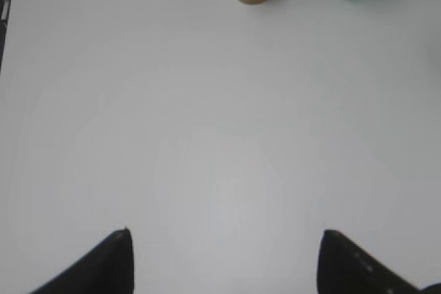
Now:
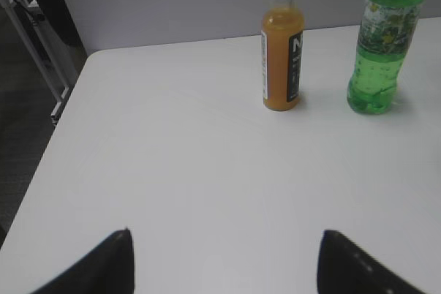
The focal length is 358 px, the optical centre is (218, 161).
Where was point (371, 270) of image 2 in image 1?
on the gripper
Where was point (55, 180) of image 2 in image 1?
[25, 117]
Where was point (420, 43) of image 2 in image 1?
out of view
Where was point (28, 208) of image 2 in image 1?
[5, 152]
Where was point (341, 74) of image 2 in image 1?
out of view
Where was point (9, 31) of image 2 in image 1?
out of view
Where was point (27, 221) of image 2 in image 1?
[7, 167]
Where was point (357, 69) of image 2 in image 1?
out of view
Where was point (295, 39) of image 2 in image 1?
out of view
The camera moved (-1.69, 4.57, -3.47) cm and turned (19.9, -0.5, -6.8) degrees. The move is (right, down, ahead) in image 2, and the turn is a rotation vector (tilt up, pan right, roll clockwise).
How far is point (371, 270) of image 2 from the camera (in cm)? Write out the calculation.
Same point in image 1: it moves with the camera, so can't triangulate
Estimated depth ≈ 9.1 cm
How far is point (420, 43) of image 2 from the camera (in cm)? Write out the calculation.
Same point in image 1: out of view, so can't triangulate
Estimated depth ≈ 58.9 cm
